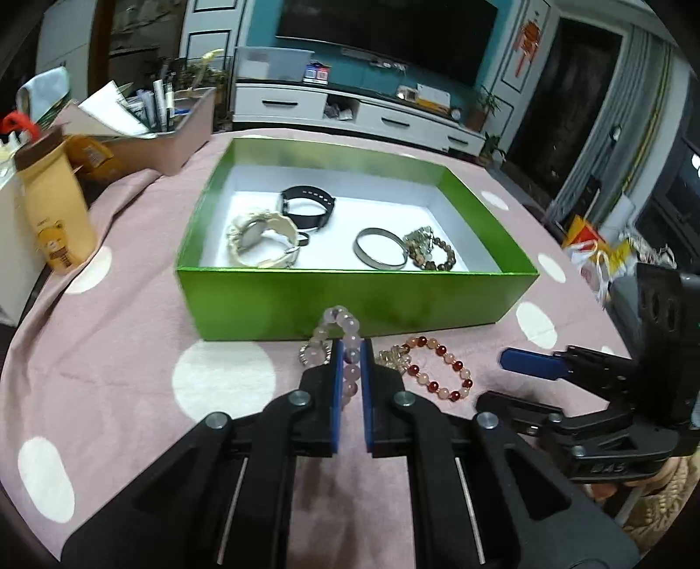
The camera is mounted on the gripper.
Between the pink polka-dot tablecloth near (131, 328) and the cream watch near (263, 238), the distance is 15 cm.
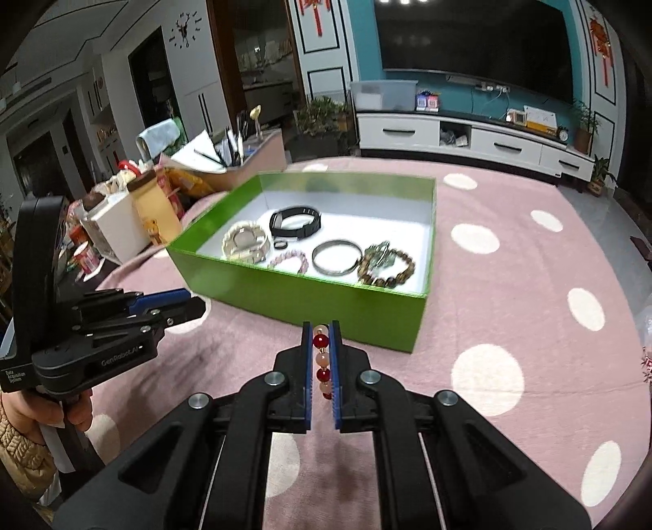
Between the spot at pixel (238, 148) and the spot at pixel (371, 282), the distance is 43 cm.
